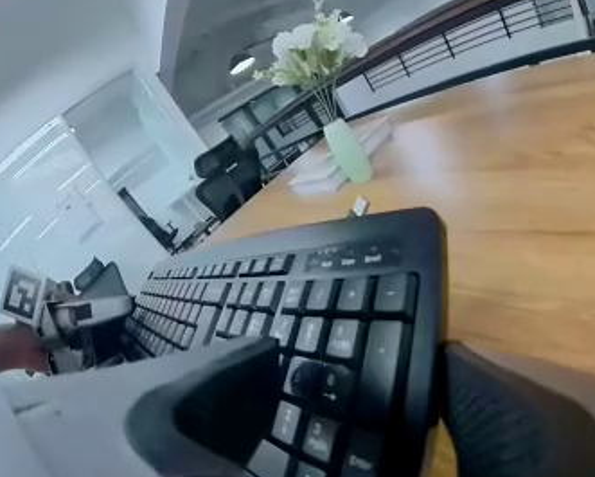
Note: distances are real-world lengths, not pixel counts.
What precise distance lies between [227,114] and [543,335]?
653.4 cm

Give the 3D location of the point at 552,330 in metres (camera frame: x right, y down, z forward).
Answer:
(0.165, 0.068, 0.129)

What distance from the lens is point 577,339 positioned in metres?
0.112

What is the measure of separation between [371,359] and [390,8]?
25.138ft

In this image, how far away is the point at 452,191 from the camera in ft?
1.012

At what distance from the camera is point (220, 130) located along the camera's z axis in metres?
5.904

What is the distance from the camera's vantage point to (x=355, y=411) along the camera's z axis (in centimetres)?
8.4

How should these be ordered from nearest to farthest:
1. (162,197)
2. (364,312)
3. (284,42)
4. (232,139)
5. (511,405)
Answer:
1. (511,405)
2. (364,312)
3. (284,42)
4. (232,139)
5. (162,197)

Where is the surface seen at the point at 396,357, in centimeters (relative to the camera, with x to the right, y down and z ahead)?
(3.1, 4.0, 8.4)

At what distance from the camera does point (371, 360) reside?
0.089 m

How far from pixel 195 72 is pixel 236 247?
19.855 ft

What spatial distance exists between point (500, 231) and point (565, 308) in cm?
10.4

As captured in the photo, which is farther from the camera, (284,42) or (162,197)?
(162,197)

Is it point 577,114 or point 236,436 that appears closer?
point 236,436

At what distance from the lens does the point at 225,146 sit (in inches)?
67.61

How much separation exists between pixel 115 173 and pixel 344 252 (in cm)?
535.8

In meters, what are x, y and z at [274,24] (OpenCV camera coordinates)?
(-0.712, -4.578, 4.918)

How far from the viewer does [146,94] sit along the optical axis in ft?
9.091

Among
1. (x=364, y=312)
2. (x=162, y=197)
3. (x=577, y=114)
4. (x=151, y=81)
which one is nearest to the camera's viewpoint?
(x=364, y=312)

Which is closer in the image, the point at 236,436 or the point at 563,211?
the point at 236,436

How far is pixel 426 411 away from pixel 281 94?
741.2 cm

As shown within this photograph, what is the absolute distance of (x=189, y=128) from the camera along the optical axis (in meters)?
2.940

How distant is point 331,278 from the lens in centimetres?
11.4
